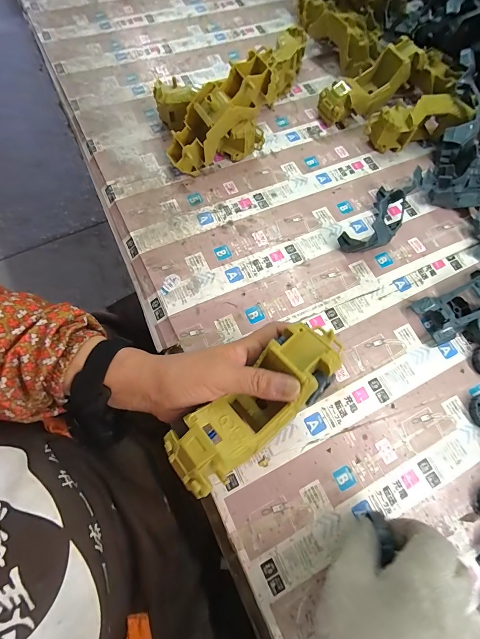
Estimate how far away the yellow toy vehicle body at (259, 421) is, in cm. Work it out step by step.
Opposite edges: (176, 473), (334, 336)
Actual span ≈ 17.7 cm
Span in the image = √((334 − 176)² + (473 − 336)²) = 209 px
Focal length ≈ 310 px
Depth = focal length × actual span ÷ span in the image = 310 × 17.7 ÷ 209 = 26.3 cm
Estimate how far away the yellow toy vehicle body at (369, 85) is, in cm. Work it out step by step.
Opposite edges: (322, 120), (410, 59)
Actual span ≈ 16.7 cm
Span in the image = √((410 − 322)² + (120 − 59)²) = 107 px
Depth = focal length × actual span ÷ span in the image = 310 × 16.7 ÷ 107 = 48.4 cm
